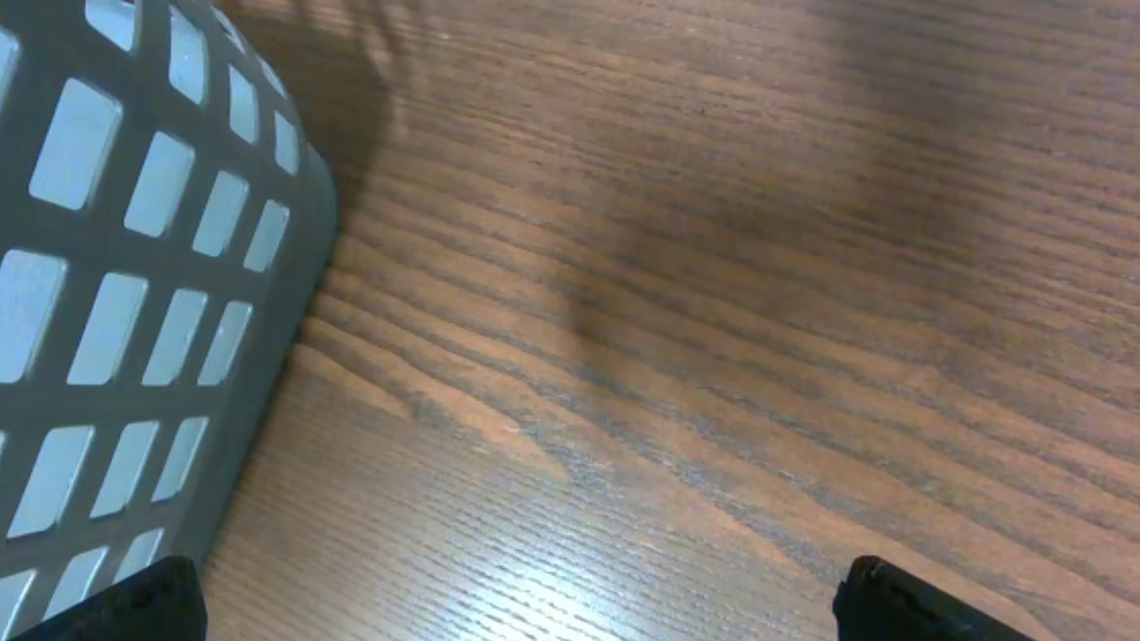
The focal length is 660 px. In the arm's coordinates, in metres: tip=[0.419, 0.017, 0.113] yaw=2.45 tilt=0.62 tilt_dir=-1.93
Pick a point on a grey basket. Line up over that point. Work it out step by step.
Grey basket: pixel (98, 212)
Where the gripper would land: (593, 515)
Gap right in the picture ≈ -0.081 m
Gap up in the picture ≈ 0.065 m
Picture right, in the arm's axes = (cos(yaw), sin(yaw)) = (cos(2.45), sin(2.45)) = (-0.770, 0.638)
Picture up, in the arm's axes = (-sin(yaw), cos(yaw)) = (-0.638, -0.770)
Move = gap right × picture right + gap up × picture up = -0.081 × (-0.770, 0.638) + 0.065 × (-0.638, -0.770) = (0.021, -0.102) m
Goal = tip + move = (0.419, 0.017) + (0.021, -0.102) = (0.440, -0.085) m
Distance to move = √(0.021² + (-0.102)²) = 0.104 m
Lined up to begin with (within 0.02 m)? 0.104 ≥ 0.02, so no
